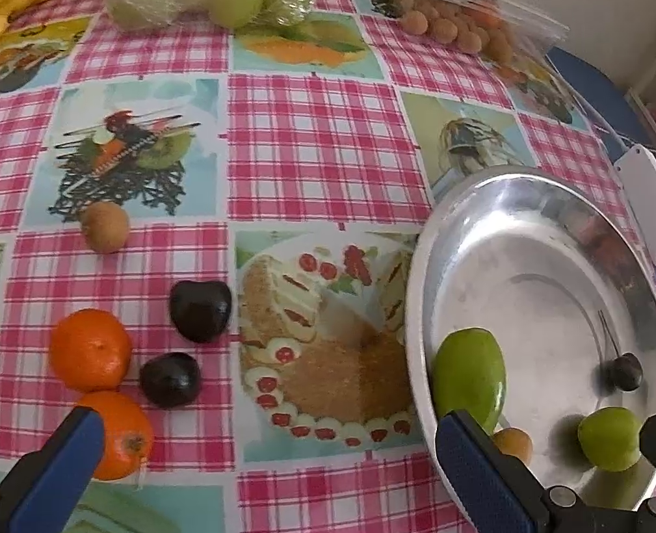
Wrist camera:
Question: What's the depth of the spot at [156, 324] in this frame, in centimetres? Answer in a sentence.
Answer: The spot at [156, 324] lies at roughly 17.0 centimetres from the camera.

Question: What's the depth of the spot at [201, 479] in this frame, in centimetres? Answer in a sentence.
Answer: The spot at [201, 479] lies at roughly 14.6 centimetres from the camera.

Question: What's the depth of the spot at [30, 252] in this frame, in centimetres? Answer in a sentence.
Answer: The spot at [30, 252] lies at roughly 16.7 centimetres from the camera.

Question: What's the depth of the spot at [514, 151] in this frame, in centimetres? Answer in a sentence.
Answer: The spot at [514, 151] lies at roughly 28.3 centimetres from the camera.

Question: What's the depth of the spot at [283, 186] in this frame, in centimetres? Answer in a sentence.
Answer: The spot at [283, 186] lies at roughly 21.8 centimetres from the camera.

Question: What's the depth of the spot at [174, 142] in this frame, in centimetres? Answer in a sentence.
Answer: The spot at [174, 142] lies at roughly 21.5 centimetres from the camera.

